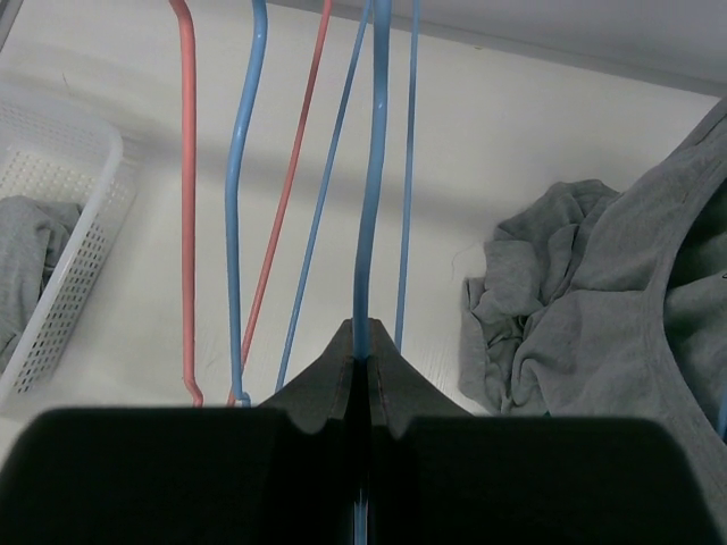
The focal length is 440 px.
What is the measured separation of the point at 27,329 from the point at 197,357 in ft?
0.543

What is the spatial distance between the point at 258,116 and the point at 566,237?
1.332 ft

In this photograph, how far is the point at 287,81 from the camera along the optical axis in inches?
22.77

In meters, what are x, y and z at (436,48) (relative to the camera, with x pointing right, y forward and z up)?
(0.094, 0.577, 0.302)

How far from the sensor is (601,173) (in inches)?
21.00

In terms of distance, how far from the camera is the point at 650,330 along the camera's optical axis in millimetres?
260

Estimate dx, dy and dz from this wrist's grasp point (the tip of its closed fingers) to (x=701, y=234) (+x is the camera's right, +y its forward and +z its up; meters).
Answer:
(0.200, 0.109, 0.043)

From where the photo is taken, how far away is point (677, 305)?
0.252 metres

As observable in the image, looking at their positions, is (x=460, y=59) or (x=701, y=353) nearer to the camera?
(x=701, y=353)

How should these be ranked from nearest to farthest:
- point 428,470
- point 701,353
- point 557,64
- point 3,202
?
point 428,470 → point 701,353 → point 3,202 → point 557,64

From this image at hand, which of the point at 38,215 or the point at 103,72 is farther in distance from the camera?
the point at 103,72

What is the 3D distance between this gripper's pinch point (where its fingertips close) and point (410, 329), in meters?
0.368

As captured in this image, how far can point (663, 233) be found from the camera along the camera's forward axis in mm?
279

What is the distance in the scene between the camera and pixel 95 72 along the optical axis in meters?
0.596

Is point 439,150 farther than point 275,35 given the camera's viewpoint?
No

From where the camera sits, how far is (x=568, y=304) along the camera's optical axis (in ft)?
1.357

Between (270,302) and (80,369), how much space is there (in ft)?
0.793

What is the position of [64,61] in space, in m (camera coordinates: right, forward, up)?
(-0.413, 0.603, 0.297)

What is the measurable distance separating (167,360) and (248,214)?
7.84 inches

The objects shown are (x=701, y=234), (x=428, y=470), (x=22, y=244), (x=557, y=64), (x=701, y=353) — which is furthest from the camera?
(x=557, y=64)

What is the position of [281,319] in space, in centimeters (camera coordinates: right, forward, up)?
(-9.8, 52.1, -4.9)

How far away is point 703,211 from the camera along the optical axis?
0.255 m

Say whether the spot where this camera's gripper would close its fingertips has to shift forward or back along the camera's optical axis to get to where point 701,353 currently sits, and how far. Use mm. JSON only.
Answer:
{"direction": "forward", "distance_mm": 79}

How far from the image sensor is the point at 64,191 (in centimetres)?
56.1

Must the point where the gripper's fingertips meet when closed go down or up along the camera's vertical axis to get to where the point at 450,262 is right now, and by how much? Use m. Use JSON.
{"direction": "up", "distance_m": 0.036}

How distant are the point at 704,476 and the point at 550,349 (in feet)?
0.744

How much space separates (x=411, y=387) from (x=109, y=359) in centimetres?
54.0
